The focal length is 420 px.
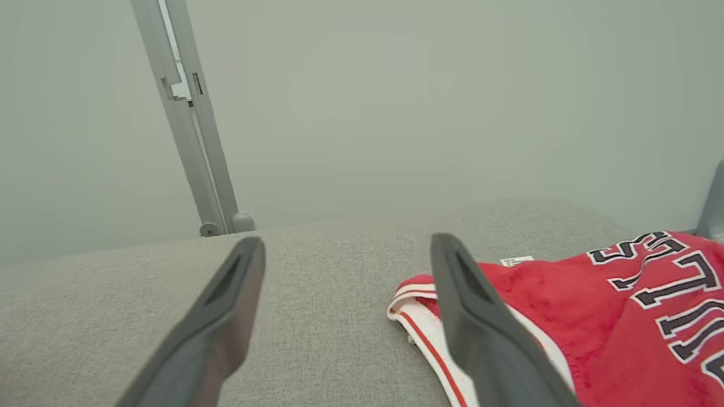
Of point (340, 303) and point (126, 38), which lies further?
point (126, 38)

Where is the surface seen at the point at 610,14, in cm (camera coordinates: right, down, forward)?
(39.4, -30.0, 69.6)

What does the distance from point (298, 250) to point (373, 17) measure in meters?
0.42

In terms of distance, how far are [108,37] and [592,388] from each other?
0.73 metres

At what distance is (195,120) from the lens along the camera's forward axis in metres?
0.70

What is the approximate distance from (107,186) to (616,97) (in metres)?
0.91

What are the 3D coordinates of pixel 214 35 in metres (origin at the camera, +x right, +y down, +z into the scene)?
(-0.231, -0.262, 0.647)

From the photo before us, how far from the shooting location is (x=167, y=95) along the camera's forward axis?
2.190ft

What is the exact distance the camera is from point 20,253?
0.75 m

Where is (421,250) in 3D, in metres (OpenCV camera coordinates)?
(0.056, 0.045, 0.404)

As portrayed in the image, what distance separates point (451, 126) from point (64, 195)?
0.70 m

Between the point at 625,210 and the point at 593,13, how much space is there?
392 mm

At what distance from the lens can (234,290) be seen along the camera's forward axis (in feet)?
0.28

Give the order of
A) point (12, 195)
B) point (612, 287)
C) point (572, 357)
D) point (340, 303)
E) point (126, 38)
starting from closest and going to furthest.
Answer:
point (572, 357) → point (612, 287) → point (340, 303) → point (126, 38) → point (12, 195)

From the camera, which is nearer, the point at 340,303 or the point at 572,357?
the point at 572,357

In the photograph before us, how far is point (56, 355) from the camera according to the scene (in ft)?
0.98

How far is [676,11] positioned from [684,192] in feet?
1.16

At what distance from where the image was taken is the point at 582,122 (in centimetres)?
77.3

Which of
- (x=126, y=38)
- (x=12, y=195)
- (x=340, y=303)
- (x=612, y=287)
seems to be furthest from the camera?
(x=12, y=195)

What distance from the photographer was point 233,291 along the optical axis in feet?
0.28

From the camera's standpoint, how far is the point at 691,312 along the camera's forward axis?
25.3 centimetres

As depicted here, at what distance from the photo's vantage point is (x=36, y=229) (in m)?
0.73

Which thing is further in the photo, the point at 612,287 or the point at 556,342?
the point at 612,287
